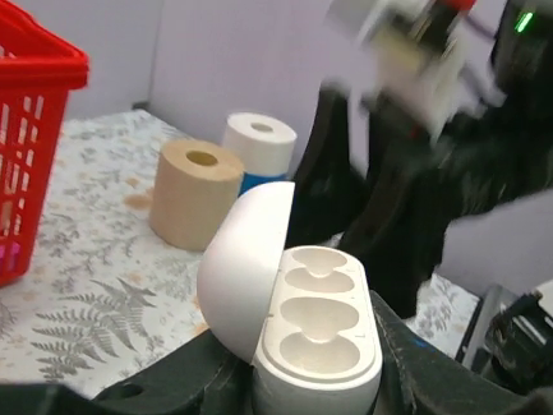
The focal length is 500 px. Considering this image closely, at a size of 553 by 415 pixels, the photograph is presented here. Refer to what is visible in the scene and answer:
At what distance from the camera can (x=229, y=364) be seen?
0.09m

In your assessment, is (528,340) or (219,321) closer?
(219,321)

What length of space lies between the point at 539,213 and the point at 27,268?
67.9cm

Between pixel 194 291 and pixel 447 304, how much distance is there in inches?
14.68

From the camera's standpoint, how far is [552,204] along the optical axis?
710 mm

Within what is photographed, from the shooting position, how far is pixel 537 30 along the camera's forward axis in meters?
0.23

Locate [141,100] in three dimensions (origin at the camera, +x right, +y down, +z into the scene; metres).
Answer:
(-0.264, -0.209, 1.025)

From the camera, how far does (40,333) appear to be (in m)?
0.48

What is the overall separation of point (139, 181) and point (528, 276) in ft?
2.03

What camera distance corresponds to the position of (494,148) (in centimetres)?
25.8

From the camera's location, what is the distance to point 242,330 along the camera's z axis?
0.300 ft

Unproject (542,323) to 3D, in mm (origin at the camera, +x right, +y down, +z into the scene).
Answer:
(263, 115, 468)

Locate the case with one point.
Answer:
(310,344)

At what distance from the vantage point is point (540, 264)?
740mm

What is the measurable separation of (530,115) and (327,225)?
129mm

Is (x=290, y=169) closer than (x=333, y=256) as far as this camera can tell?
No

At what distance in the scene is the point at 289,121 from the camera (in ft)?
2.92

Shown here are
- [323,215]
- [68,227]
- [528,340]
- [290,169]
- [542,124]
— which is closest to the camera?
[542,124]
